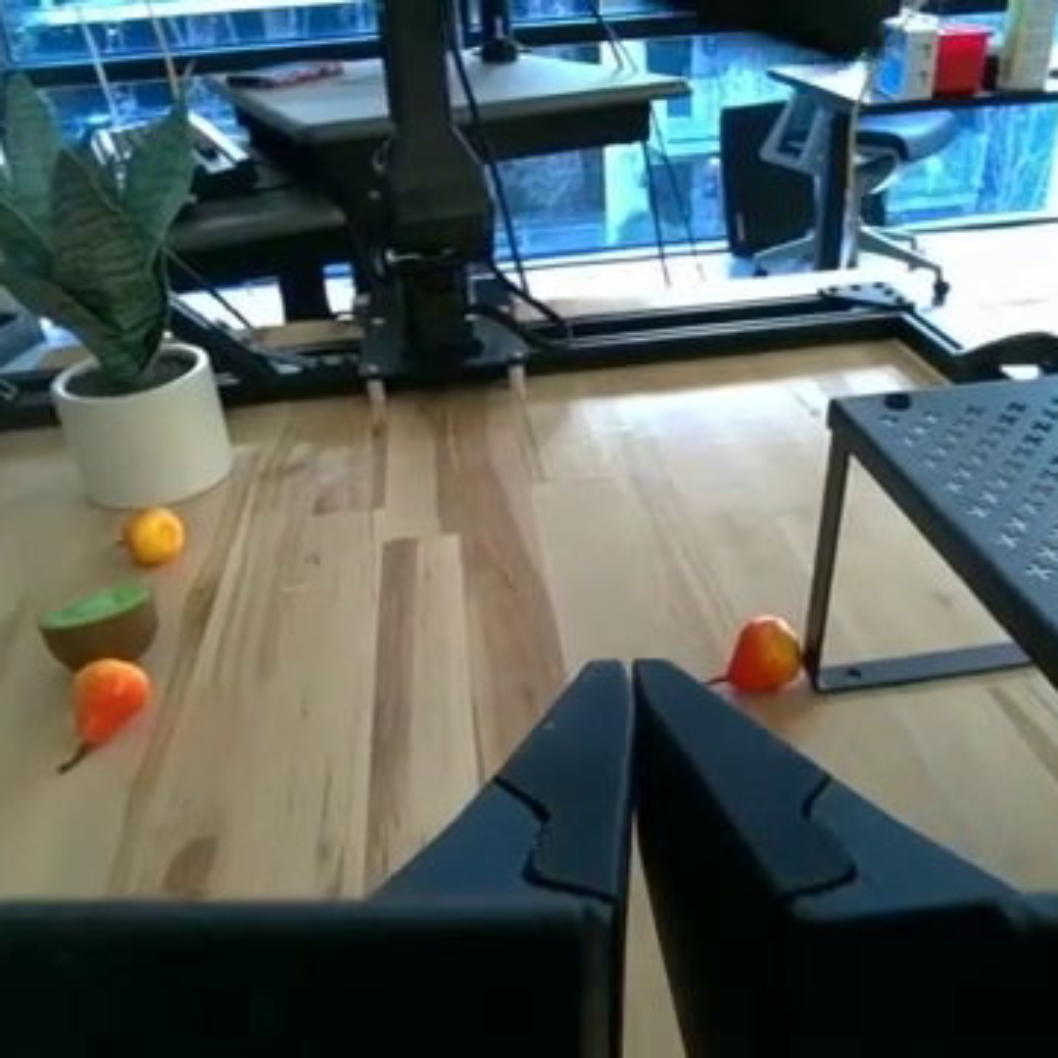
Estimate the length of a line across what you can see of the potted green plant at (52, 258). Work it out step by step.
Real span ≈ 24.7 cm
Edges: (8, 85), (117, 506)
Span in pixels = √((117 - 8)² + (506 - 85)²) = 435 px
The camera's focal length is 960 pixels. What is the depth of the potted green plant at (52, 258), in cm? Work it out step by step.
Distance = focal length × real span / span in pixels = 960 × 24.7 / 435 = 54.5 cm
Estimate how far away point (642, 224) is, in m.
3.569
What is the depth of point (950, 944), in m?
0.039
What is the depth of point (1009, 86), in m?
2.199
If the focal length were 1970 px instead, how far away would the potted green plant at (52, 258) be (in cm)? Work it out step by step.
Distance = focal length × real span / span in pixels = 1970 × 24.7 / 435 = 111.9 cm
